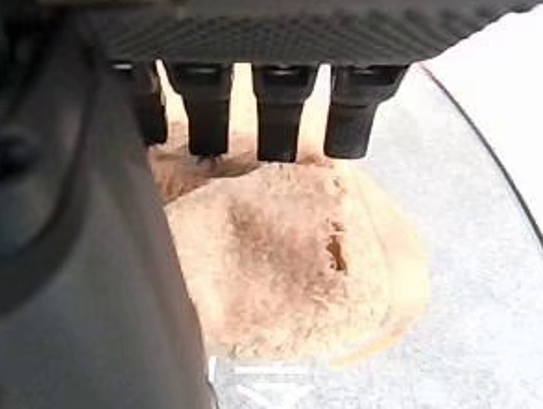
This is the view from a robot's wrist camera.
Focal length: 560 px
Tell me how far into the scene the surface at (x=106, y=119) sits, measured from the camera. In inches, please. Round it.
The camera is 3in from the surface at (x=106, y=119).

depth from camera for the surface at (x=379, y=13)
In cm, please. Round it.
About 7cm.

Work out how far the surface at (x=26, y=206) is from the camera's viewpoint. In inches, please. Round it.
2in, roughly.

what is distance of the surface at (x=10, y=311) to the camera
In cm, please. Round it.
Depth: 6cm.

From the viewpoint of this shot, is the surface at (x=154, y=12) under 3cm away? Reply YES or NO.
NO

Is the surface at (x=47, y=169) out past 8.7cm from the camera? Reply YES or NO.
NO

